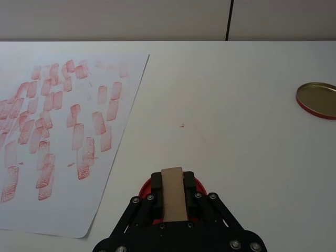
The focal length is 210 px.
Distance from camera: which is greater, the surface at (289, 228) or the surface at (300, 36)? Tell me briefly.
The surface at (300, 36) is the more distant one.
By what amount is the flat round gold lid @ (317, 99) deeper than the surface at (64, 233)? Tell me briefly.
By about 0.072 m.
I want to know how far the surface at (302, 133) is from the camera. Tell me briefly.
Looks like 0.230 m.
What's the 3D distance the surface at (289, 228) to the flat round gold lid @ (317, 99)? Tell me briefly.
Roughly 0.167 m.
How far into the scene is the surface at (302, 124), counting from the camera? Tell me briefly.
Looks like 0.237 m.
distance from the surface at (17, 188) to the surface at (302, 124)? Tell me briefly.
It comes to 0.321 m.
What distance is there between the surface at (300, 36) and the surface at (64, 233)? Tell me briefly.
I get 0.423 m.
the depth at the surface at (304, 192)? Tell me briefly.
Roughly 0.190 m from the viewpoint.
